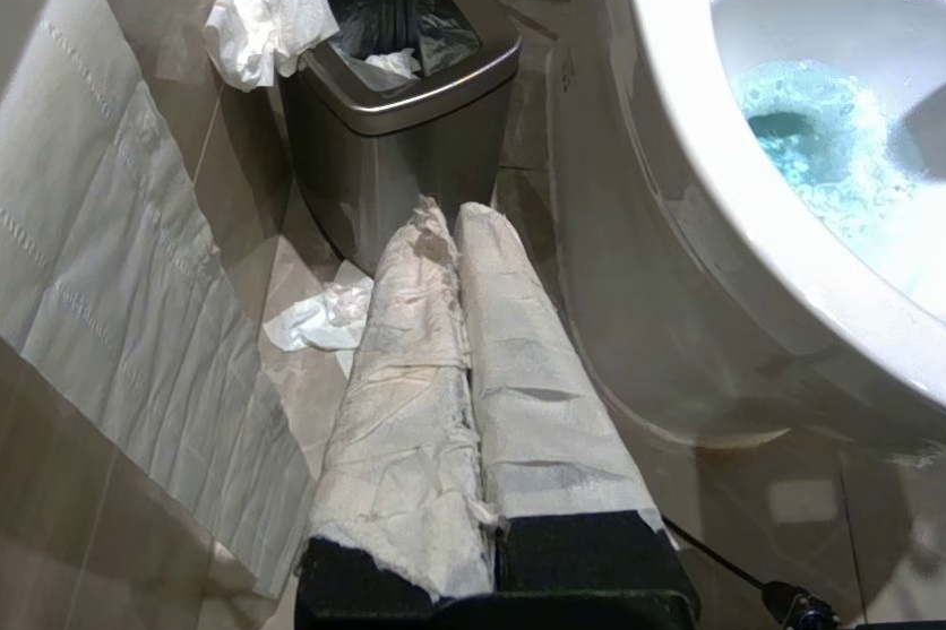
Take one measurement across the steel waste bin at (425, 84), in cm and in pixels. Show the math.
True span: about 21.3 cm
Edges: (285, 109), (518, 68)
Apparent span = sqrt((518 - 285)^2 + (109 - 68)^2) = 237 px
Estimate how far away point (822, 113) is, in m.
0.649
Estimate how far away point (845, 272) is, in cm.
37.3
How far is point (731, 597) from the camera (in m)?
0.682
